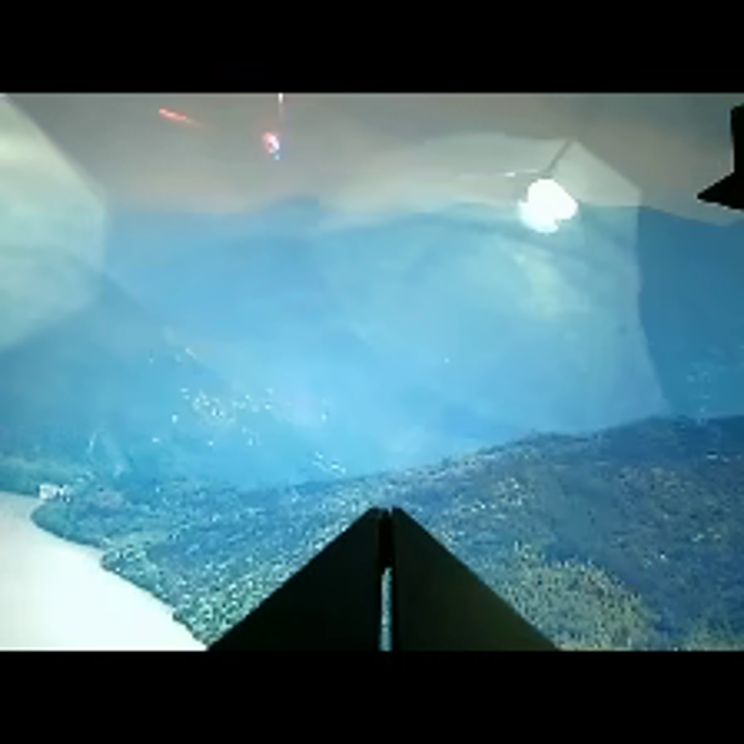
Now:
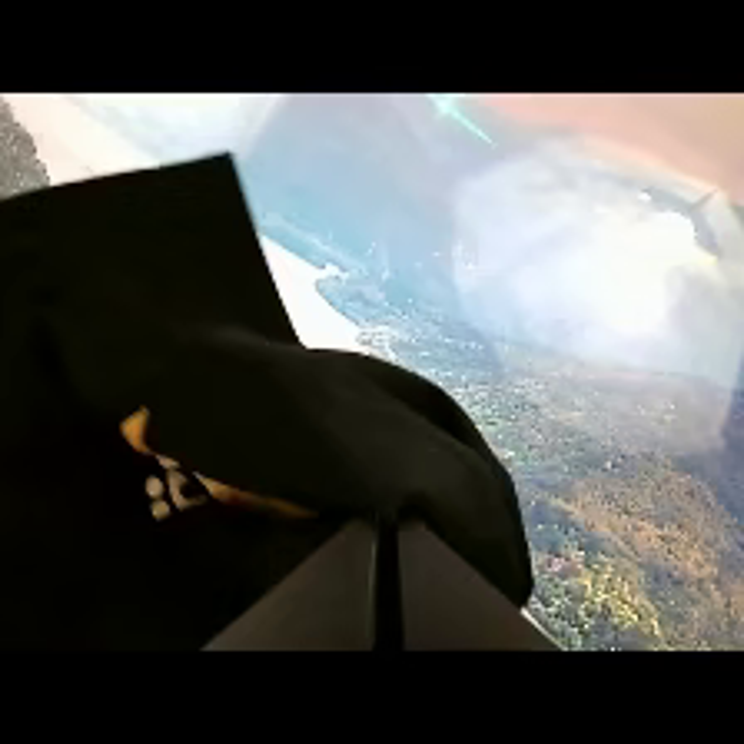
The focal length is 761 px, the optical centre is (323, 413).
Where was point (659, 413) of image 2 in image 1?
[503, 500]
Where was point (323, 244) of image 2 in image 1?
[30, 461]
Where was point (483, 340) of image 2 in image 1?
[261, 500]
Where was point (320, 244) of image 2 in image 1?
[25, 462]
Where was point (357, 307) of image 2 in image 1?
[92, 524]
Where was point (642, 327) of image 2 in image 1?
[446, 400]
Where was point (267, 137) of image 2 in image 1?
out of view
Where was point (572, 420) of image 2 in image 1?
hidden
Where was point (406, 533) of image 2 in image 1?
on the gripper
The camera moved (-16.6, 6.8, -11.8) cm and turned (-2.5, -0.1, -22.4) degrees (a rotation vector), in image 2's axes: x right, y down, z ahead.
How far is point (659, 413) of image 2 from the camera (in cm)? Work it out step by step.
Match in image 1: (503, 500)
Lens distortion: small
Without the rotation = (503, 500) rotated by (2.5, 0.1, 22.4) degrees = (463, 529)
Disparity in x = 463 - 659 = -196 px
Pixels from centre = 463 - 323 = 140 px
Depth = (focal length × move right - pixels from centre × move ahead) / disparity = (761 × (-16.6) - 140 × (-11.8)) / (-196) = (-12632.6 - (-1652)) / (-196) = -10980.6 / (-196) = 56.0 cm
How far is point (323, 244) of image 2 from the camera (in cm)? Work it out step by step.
Match in image 1: (30, 461)
Lens distortion: small
Without the rotation = (30, 461) rotated by (2.5, 0.1, 22.4) degrees = (41, 314)
Disparity in x = 41 - 323 = -282 px
Pixels from centre = 41 - 323 = -282 px
Depth = (focal length × move right - pixels from centre × move ahead) / disparity = (761 × (-16.6) - (-282) × (-11.8)) / (-282) = (-12632.6 - 3327.6) / (-282) = -15960.2 / (-282) = 56.6 cm
